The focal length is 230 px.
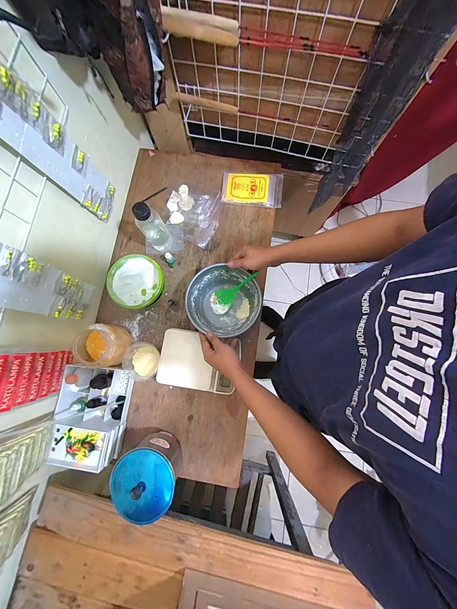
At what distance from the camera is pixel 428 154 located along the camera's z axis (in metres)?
1.113

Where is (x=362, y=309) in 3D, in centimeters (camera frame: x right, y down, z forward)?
(17.3, 0.7, 29.8)

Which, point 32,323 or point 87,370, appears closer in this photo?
point 32,323

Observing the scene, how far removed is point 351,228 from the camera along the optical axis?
430 mm

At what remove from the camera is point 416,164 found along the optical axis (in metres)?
1.163

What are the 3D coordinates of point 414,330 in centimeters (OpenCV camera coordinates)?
(18.4, 2.6, 22.8)

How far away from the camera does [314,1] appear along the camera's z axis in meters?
0.446

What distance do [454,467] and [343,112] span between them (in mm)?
803

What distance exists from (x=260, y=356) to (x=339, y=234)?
0.987 m

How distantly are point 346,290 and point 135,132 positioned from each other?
844mm

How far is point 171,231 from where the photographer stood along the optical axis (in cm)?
74.1

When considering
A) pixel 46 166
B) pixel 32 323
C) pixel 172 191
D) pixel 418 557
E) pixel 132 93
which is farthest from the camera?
pixel 172 191

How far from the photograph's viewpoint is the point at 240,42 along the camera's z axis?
19.92 inches

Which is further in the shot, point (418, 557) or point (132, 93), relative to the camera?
point (132, 93)

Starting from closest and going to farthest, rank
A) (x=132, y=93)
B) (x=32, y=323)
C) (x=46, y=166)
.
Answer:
1. (x=46, y=166)
2. (x=32, y=323)
3. (x=132, y=93)

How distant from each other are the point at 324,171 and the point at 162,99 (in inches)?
23.08

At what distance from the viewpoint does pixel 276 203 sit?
29.32 inches

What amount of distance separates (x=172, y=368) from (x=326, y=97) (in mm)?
823

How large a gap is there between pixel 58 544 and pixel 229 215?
0.946 m

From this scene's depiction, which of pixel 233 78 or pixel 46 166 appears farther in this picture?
pixel 233 78

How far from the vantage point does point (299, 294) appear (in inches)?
56.20

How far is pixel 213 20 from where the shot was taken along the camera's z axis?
486 mm

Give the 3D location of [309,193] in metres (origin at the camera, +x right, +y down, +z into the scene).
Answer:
(0.333, -0.457, 0.955)
